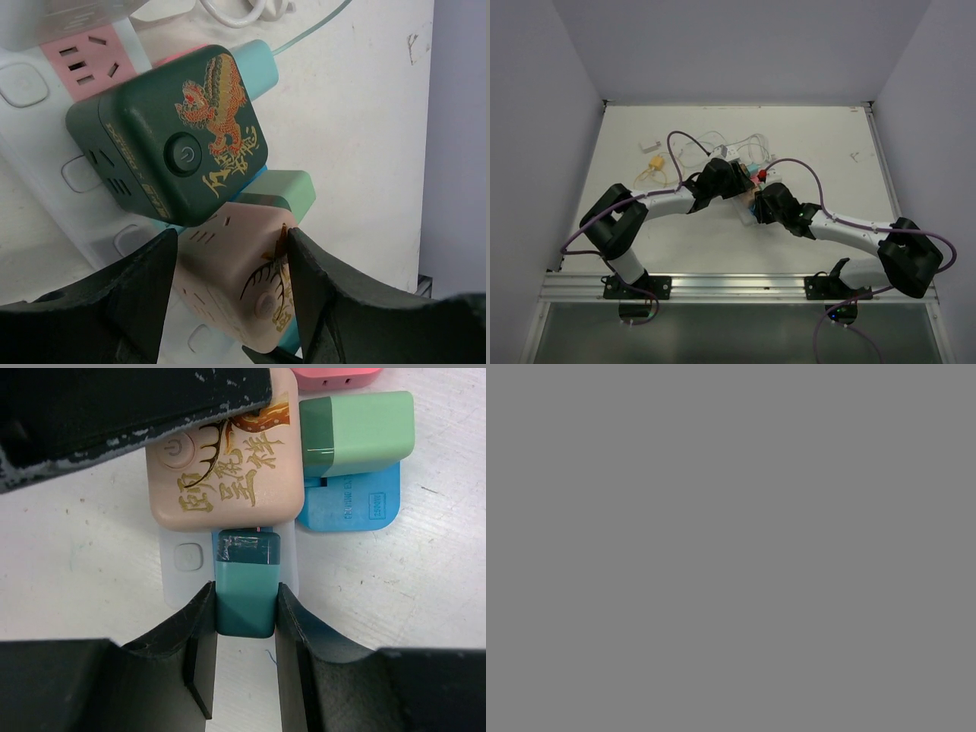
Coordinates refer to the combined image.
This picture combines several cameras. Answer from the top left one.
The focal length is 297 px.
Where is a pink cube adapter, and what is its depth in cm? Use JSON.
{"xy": [235, 303], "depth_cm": 12.5}
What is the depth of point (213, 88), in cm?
11.6
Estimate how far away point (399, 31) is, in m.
0.398
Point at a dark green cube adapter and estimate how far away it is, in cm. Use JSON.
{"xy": [171, 152], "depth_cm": 10.4}
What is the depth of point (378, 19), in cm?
35.6
